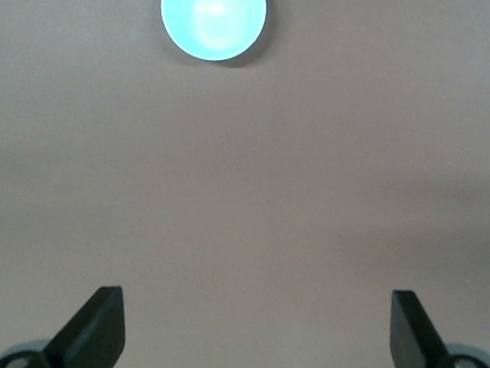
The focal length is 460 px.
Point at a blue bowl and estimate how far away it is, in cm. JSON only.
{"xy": [213, 7], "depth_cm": 55.8}
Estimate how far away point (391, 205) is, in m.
0.594
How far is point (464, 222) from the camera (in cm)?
59.6
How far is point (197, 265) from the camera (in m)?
0.607
